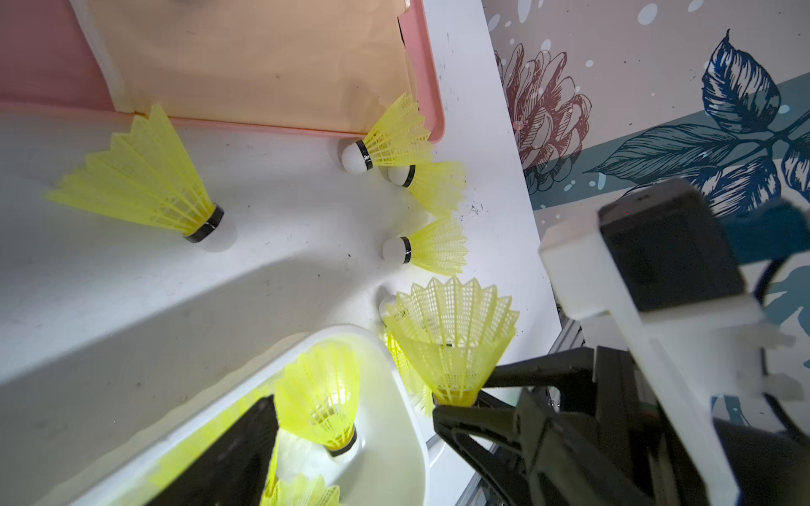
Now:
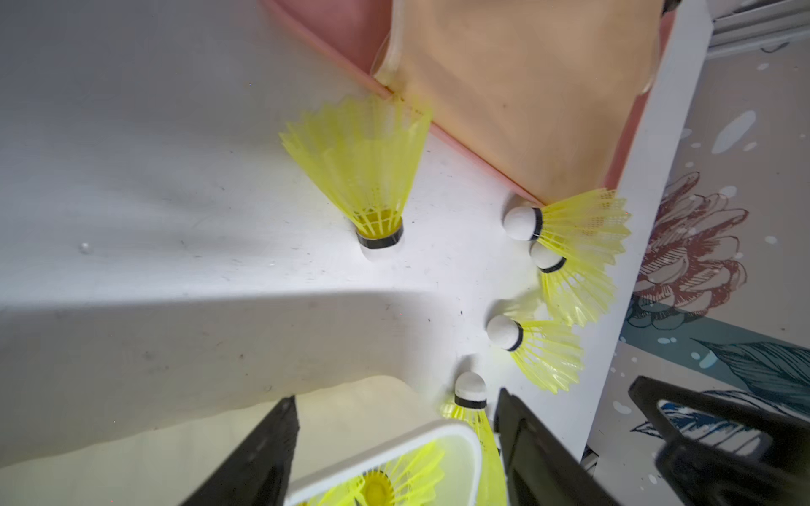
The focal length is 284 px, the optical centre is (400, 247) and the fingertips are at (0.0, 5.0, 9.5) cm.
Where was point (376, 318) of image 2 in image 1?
[260, 296]
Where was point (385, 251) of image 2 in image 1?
[233, 240]
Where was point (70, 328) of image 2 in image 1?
out of view
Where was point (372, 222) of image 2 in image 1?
[178, 219]
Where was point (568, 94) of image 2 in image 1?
[335, 40]
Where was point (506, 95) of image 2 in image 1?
[273, 66]
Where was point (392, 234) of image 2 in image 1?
[208, 219]
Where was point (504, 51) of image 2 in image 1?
[246, 35]
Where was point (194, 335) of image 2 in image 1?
[78, 386]
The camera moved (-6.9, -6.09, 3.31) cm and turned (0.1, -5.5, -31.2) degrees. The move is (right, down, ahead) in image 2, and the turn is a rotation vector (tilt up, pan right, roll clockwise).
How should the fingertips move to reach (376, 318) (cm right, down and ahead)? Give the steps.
In image 1: (260, 296)
Lens distortion: small
With the camera's turn undone = (260, 296) rotated by (-0.1, 5.5, 31.2) degrees = (286, 225)
Disparity in y = 225 - 318 = -93 px
Pixels from centre = 225 - 247 = -22 px
Depth = (focal length × move down - pixels from centre × move ahead) / disparity = (284 × (-6.09) - (-22) × 3.31) / (-93) = (-1729.56 - (-72.82)) / (-93) = -1656.74 / (-93) = 17.8 cm
Right of the camera ≈ -1.6 cm
Down from the camera ≈ 4.2 cm
Offset = (right, down, depth) - fingertips = (-1.6, 4.2, 17.8) - (0.0, 5.0, 9.5) = (-1.6, -0.8, 8.3) cm
If I closed now, would that point be between the fingertips? no
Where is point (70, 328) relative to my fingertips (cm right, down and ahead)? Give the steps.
In image 1: out of view, so can't triangulate
Depth by eye ≈ 10.5 cm
Right of the camera ≈ -12.3 cm
Down from the camera ≈ 2.8 cm
Offset = (right, down, depth) - fingertips = (-12.3, 2.8, 10.5) - (0.0, 5.0, 9.5) = (-12.3, -2.2, 1.0) cm
If I closed now, would that point be between the fingertips? no
